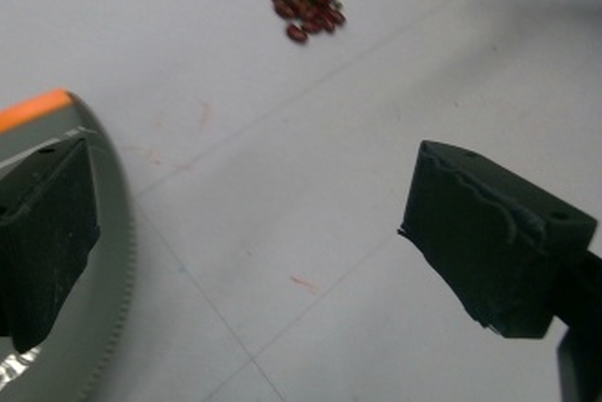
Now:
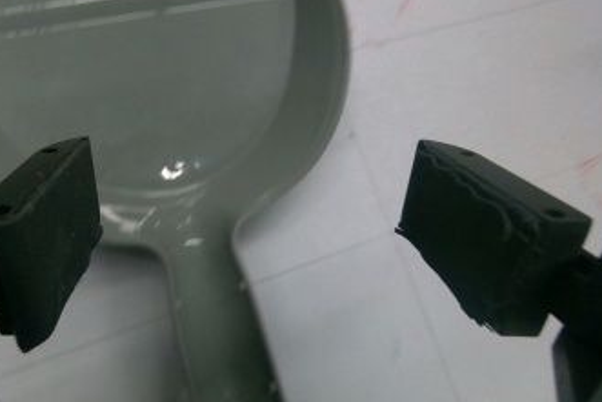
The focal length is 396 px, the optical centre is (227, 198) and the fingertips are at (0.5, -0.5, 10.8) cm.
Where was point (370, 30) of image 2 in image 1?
[176, 155]
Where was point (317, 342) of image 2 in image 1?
out of view
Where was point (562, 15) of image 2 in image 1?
[354, 80]
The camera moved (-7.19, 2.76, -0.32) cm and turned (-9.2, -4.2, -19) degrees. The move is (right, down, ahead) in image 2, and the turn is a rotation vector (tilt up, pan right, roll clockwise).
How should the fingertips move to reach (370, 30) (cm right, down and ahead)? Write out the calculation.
In image 1: (176, 155)
Lens distortion: small
With the camera's turn undone = (176, 155) rotated by (9.2, 4.2, 19) degrees = (231, 80)
Parallax in x = 231 - 370 = -139 px
Pixels from centre = 231 - 227 = 4 px
Depth = (focal length · move right - pixels from centre · move ahead) / parallax = (396 · (-7.19) - 4 · (-0.32)) / (-139) = (-2847.24 - (-1.28)) / (-139) = -2845.96 / (-139) = 20.5 cm
Right of the camera = (x - centre x) · depth / focal length = (370 - 227) · 20.5 / 396 = 7.4 cm
Down from the camera = (y - centre y) · depth / focal length = (30 - 198) · 20.5 / 396 = -8.7 cm
From the fingertips = (right, down, depth) - fingertips = (7.4, -8.7, 20.5) - (0.5, -0.5, 10.8) = (6.9, -8.2, 9.7) cm
Between the fingers? no
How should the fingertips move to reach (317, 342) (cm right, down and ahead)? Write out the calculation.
In image 1: out of view, so can't triangulate
Estimated depth ≈ 16.7 cm
Right of the camera = (x - centre x) · depth / focal length = (317 - 227) · 16.7 / 396 = 3.8 cm
Down from the camera = (y - centre y) · depth / focal length = (342 - 198) · 16.7 / 396 = 6.1 cm
From the fingertips = (right, down, depth) - fingertips = (3.8, 6.1, 16.7) - (0.5, -0.5, 10.8) = (3.3, 6.6, 5.9) cm
Between the fingers? no
